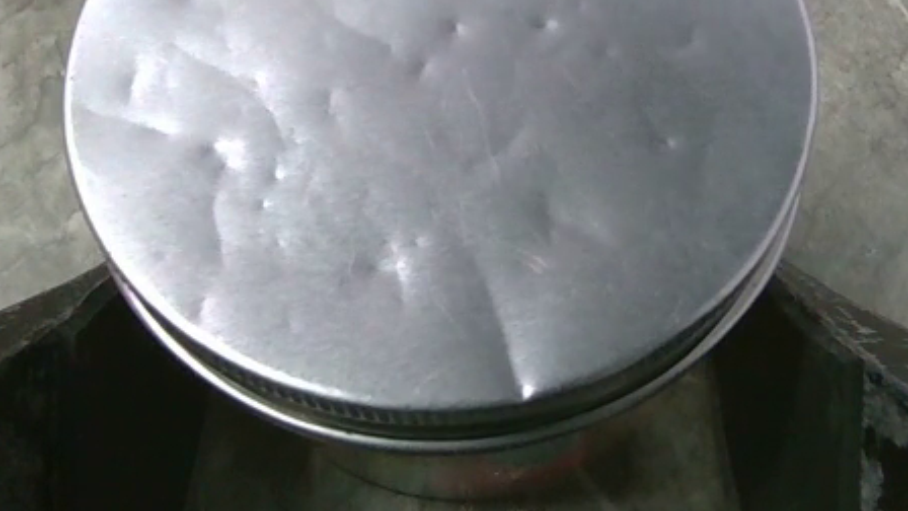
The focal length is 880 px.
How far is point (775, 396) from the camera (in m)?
0.103
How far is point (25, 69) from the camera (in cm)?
17.0
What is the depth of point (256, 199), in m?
0.085
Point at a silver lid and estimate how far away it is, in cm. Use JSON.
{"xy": [440, 63], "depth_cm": 9.1}
